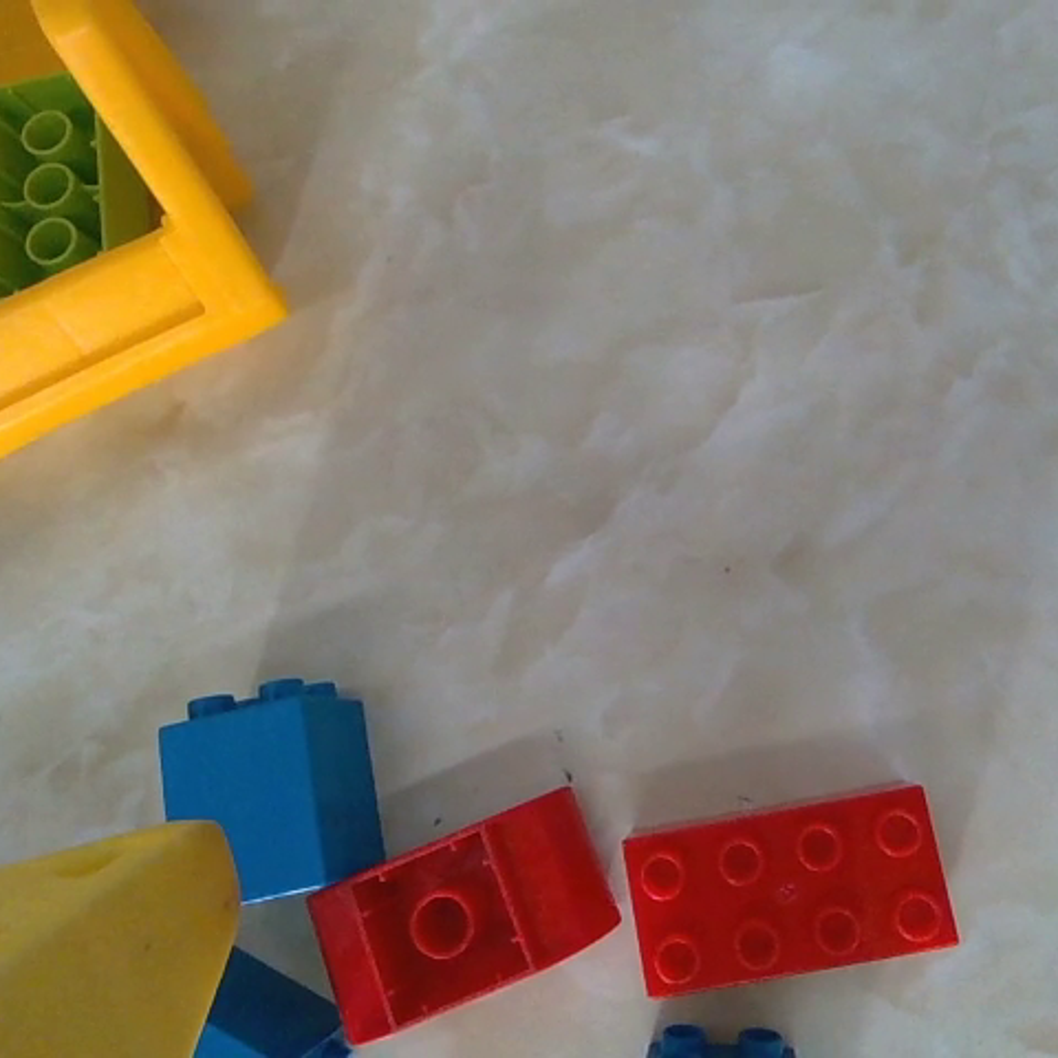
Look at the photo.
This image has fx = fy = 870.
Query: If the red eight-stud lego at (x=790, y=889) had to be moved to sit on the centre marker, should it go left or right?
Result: left
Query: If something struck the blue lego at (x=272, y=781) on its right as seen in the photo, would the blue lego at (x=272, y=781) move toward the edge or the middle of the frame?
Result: the edge
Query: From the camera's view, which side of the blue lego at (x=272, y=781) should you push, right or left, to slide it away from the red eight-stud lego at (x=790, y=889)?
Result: right
